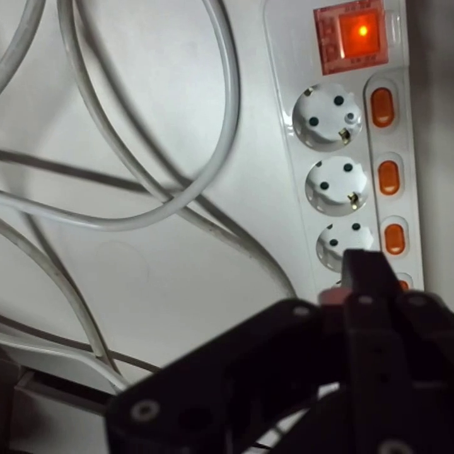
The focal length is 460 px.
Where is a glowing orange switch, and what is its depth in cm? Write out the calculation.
Location: (394, 232)
Endpoints: (393, 223), (396, 255)
Apparent size = √((396 - 393)² + (255 - 223)²) = 32 px
Real size ≈ 2.1 cm
Depth = focal length × real size / apparent size = 460 × 2.1 / 32 = 30.2 cm
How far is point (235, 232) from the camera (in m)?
0.339
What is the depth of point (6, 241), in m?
0.357
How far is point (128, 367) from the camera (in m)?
0.410
